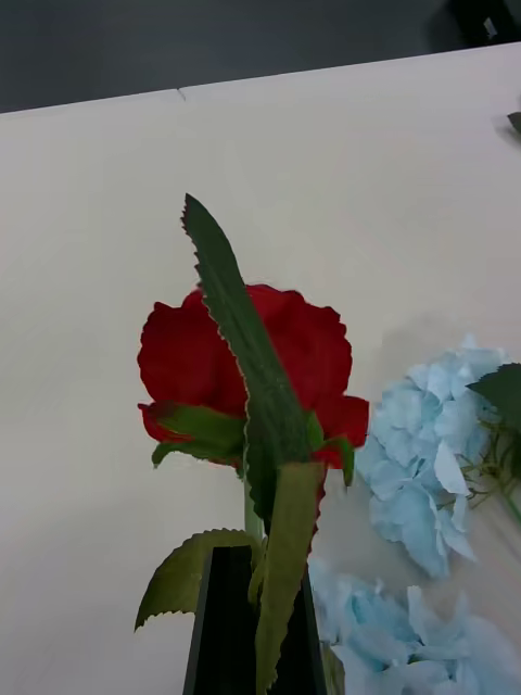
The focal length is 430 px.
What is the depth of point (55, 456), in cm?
26.2
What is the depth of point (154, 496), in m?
0.270
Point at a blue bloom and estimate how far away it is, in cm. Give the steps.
Location: (420, 438)
Opposite edges: (408, 551), (440, 357)
Apparent span = √((440 − 408)² + (551 − 357)²) = 197 px
Physical span ≈ 15.2 cm
Depth = focal length × physical span ÷ apparent span = 430 × 15.2 ÷ 197 = 33.2 cm
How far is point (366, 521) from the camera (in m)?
0.299
